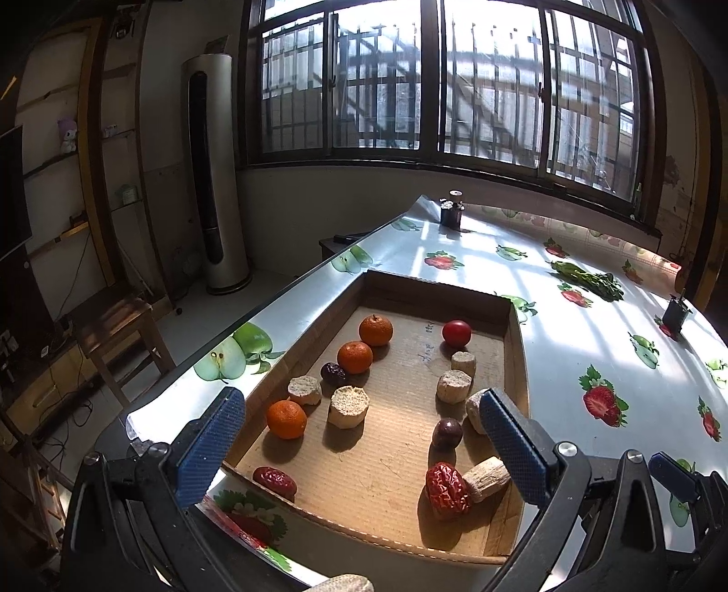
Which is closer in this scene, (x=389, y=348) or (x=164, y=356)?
(x=389, y=348)

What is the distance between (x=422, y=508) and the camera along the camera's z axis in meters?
0.15

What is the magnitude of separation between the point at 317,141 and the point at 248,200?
0.66 metres

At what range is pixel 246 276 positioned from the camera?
1.98m

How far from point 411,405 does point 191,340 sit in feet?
5.20

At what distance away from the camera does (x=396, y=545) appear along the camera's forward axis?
0.10 metres

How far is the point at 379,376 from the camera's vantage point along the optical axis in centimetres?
26.3

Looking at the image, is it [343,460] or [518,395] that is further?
[518,395]

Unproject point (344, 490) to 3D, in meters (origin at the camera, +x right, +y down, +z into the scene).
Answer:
(-0.013, 0.130, 0.167)

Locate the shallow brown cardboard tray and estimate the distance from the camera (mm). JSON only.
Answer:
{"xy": [516, 345], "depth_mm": 261}

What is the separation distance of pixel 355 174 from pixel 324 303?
128.5 centimetres

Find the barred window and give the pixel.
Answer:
[437,77]

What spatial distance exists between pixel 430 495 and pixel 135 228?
1.98 meters

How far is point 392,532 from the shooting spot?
0.459 feet

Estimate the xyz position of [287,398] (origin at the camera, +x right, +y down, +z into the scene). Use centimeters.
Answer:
(-6.9, 8.3, 23.9)

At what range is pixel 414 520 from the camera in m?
0.15

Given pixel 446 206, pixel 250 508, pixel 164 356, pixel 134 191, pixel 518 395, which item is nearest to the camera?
pixel 250 508

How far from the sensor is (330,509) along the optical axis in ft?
0.51

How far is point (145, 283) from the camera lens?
1.47 metres
